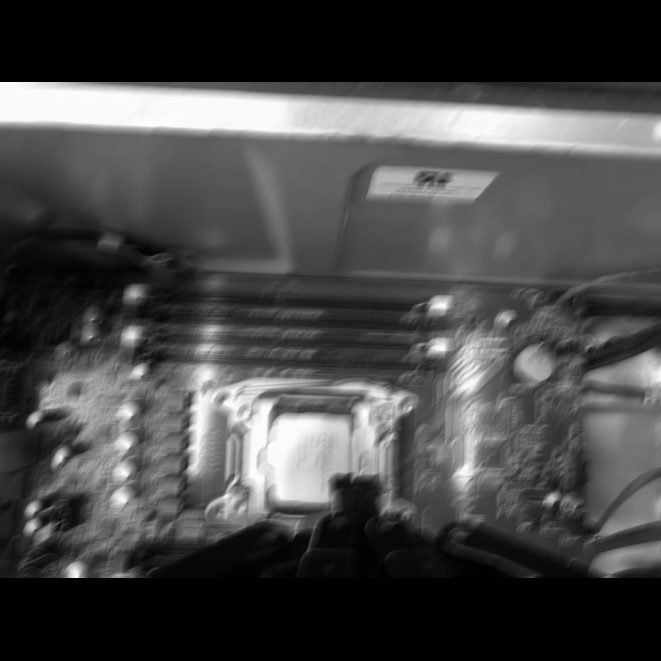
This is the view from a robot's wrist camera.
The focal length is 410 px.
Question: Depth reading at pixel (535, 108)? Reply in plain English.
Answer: The camera is separated from pixel (535, 108) by 67 mm.

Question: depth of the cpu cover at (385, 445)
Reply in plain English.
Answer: The distance from the camera to the cpu cover at (385, 445) is 203 mm.

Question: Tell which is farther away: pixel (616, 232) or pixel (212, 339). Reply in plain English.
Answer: As for pixel (616, 232) and pixel (212, 339), the farther away is pixel (212, 339).

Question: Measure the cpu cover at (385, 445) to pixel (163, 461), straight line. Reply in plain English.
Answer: In the real scene, the cpu cover at (385, 445) and pixel (163, 461) are separated by 110 mm, point to point.

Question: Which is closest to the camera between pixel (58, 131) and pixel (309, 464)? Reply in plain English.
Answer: Between pixel (58, 131) and pixel (309, 464), the one more in the foreground is pixel (58, 131).

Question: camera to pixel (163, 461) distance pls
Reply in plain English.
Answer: From the lens, pixel (163, 461) is about 199 mm away.

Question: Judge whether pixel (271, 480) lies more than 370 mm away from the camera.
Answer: No.

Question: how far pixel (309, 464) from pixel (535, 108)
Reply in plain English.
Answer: Between pixel (309, 464) and pixel (535, 108), the distance is 172 mm.

